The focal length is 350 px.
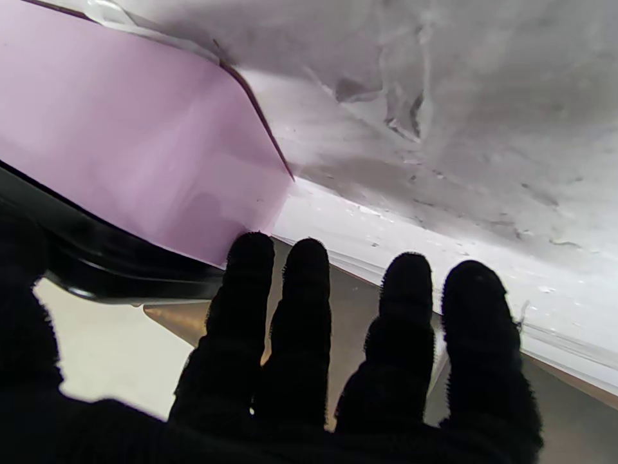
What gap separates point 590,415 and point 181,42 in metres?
0.489

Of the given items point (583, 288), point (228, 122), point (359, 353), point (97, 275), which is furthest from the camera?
point (359, 353)

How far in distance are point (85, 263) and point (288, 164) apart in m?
0.109

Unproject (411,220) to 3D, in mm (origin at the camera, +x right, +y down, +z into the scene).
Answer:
(48, -6, 172)

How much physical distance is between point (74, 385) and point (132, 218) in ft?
1.804

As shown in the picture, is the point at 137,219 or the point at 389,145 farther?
the point at 389,145

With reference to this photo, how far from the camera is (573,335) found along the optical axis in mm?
230

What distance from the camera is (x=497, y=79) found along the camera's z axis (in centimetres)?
7.4

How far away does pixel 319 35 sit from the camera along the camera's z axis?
0.085 metres

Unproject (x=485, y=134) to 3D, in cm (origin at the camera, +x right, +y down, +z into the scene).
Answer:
(4.3, -2.4, 9.1)

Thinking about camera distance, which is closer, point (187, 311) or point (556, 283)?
point (556, 283)

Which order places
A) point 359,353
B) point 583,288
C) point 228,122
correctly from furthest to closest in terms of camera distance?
point 359,353 → point 583,288 → point 228,122

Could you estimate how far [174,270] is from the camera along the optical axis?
0.108m

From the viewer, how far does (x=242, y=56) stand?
10.7cm

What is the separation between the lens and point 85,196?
0.093 metres

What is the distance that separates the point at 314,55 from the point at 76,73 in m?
0.079

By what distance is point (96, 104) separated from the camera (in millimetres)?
103

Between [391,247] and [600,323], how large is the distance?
11.1 cm

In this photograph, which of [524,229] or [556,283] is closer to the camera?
[524,229]

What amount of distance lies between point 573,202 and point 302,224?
0.223 m

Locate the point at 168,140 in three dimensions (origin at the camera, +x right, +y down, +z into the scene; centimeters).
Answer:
(-4.2, -2.7, 10.2)

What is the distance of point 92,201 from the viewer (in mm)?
93

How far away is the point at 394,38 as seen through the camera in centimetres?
7.6
